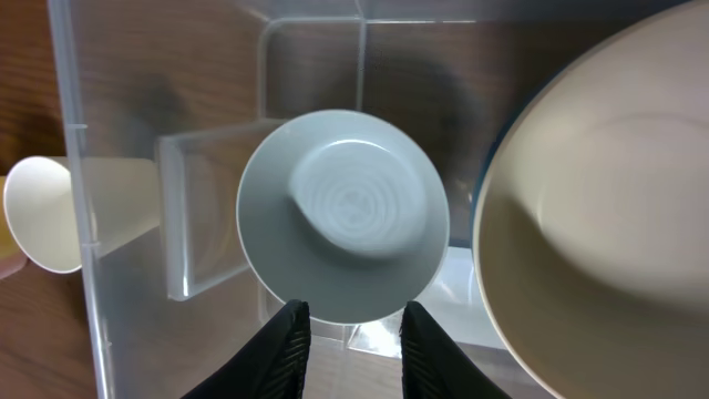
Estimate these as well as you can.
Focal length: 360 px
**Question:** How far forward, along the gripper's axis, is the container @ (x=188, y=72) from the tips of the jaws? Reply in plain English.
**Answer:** Depth-wise, along the approach, the container @ (x=188, y=72) lies in front of the fingers by 8.5 inches.

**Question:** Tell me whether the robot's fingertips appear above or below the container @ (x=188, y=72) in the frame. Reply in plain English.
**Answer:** The robot's fingertips appear below the container @ (x=188, y=72) in the frame.

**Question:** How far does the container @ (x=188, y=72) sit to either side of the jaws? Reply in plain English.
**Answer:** Taken left-right from the claw, the container @ (x=188, y=72) is located 5.0 inches to the left.

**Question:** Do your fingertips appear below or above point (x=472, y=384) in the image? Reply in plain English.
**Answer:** The fingertips appear above point (x=472, y=384) in the image.

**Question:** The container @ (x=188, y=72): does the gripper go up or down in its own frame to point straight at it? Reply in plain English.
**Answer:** For pointing at the container @ (x=188, y=72), the required vertical shift in the gripper's frame is up.

